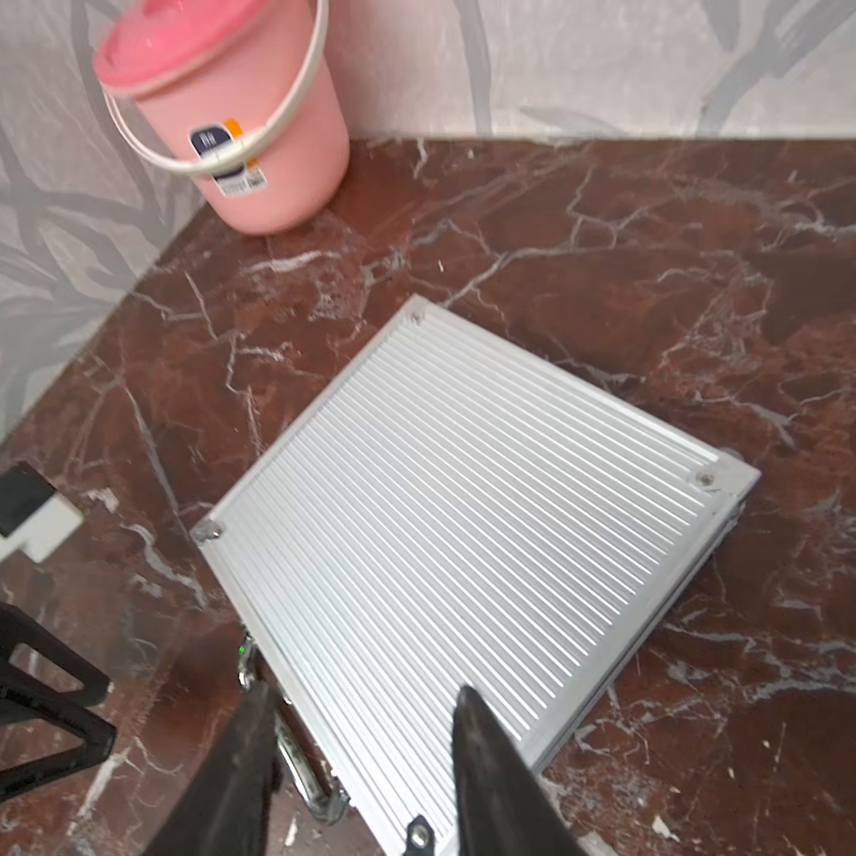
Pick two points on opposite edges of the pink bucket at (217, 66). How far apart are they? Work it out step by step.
True span ≈ 22.7 cm
Opposite edges: (113, 117), (342, 117)
Span in the image = 342 − 113 = 229 px
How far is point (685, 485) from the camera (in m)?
0.20
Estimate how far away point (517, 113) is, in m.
0.48
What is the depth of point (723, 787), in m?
0.20
